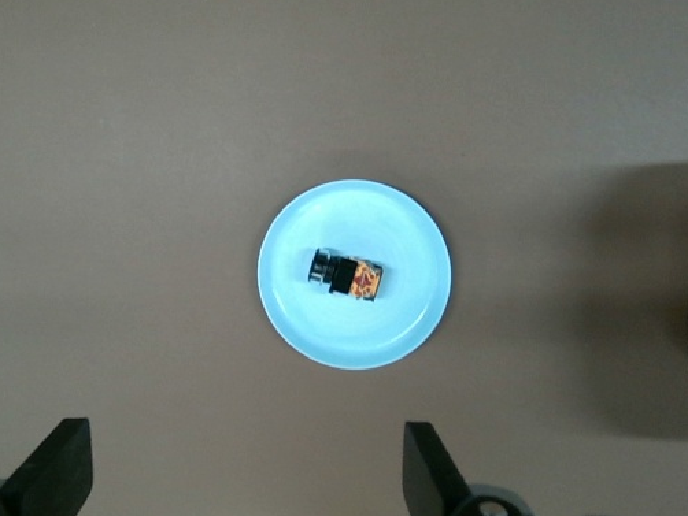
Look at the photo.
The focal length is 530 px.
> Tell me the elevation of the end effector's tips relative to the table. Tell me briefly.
I'd estimate 0.377 metres.
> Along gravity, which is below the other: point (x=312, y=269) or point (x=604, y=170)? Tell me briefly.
It's point (x=604, y=170).
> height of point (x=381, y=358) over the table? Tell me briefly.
Its height is 0.015 metres.
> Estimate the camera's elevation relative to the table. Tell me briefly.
It's 0.529 metres up.
